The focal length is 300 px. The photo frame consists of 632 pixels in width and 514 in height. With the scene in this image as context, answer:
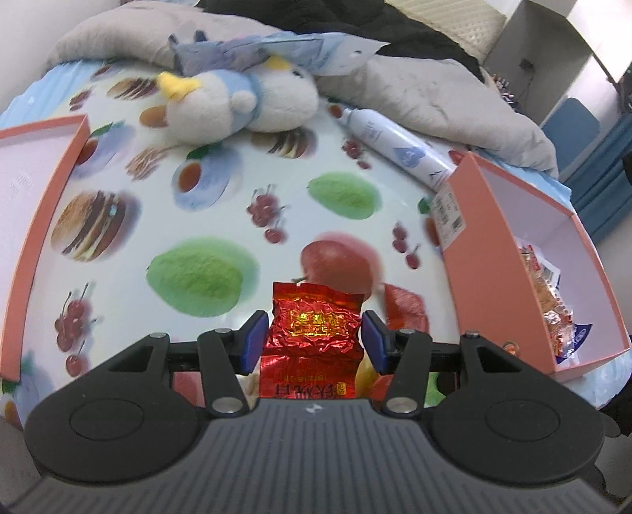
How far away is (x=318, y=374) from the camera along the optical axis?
0.141m

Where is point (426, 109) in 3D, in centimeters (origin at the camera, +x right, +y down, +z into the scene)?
(23.8, -29.6, 55.0)

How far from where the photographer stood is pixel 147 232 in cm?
27.0

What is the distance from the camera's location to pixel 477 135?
577 mm

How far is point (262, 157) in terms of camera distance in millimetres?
387

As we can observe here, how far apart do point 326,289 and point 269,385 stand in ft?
0.200

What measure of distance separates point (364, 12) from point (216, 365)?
0.894 meters

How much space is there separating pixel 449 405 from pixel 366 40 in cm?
45.8

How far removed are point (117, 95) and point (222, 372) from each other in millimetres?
531

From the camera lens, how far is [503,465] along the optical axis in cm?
3.5

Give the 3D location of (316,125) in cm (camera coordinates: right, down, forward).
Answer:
(0.1, -20.9, 47.2)

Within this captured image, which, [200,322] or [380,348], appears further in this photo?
[200,322]

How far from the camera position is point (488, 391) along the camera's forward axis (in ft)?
0.190

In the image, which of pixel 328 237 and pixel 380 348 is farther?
pixel 328 237

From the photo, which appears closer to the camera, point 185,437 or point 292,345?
point 185,437

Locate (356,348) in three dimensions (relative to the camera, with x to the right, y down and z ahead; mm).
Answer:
(21, 51, 145)

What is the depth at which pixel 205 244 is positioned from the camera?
28.6 centimetres

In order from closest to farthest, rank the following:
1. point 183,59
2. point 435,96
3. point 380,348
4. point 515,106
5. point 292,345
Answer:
point 380,348 < point 292,345 < point 183,59 < point 435,96 < point 515,106

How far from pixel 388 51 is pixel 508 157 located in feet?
1.405

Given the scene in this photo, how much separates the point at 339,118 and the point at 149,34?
0.432 m

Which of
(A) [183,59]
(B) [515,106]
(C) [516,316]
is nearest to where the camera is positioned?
(C) [516,316]

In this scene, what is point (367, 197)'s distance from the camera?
406mm

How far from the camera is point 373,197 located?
0.410m
